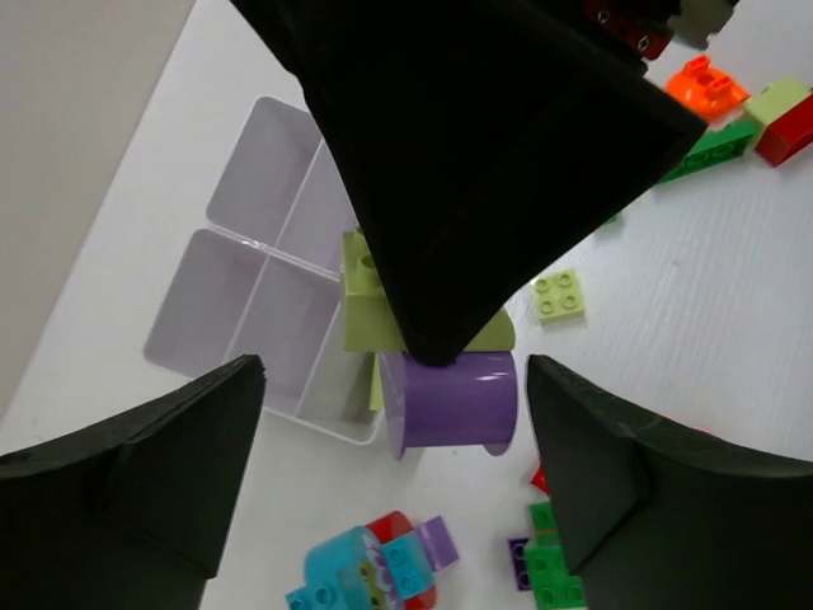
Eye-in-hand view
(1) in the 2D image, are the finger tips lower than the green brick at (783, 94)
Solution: Yes
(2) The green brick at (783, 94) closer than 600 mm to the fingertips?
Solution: Yes
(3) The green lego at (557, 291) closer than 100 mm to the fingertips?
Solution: No
